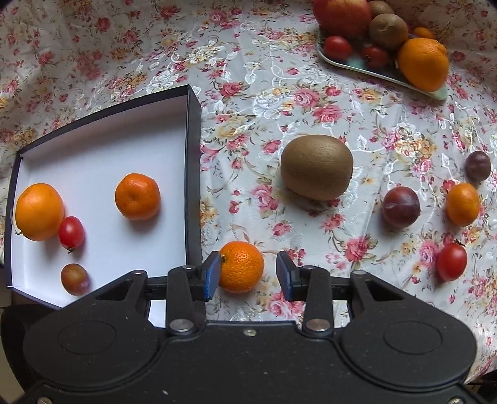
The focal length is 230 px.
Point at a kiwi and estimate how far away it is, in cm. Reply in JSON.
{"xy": [317, 167], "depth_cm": 15.8}
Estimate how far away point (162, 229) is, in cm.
20.1
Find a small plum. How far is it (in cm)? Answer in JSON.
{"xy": [75, 279], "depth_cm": 17.5}
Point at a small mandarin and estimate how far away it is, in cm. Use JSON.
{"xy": [241, 267], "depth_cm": 14.8}
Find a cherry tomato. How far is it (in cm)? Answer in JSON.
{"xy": [71, 232], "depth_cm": 18.9}
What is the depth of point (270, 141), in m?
0.212
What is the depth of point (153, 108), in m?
0.203
